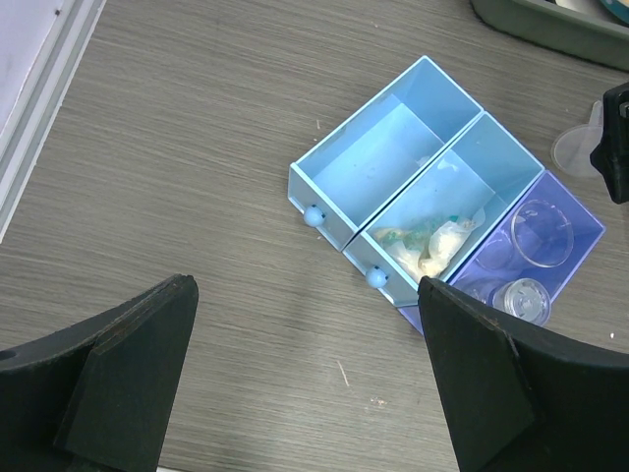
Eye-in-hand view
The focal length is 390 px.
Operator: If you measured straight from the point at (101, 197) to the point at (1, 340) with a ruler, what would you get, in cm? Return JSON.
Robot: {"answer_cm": 14.1}
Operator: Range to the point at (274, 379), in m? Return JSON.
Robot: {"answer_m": 0.334}
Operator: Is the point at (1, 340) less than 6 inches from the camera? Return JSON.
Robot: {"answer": false}
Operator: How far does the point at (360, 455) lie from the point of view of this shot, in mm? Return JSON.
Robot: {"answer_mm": 329}
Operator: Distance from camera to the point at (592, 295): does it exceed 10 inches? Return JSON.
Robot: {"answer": true}
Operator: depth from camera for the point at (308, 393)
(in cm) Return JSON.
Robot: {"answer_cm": 33.5}
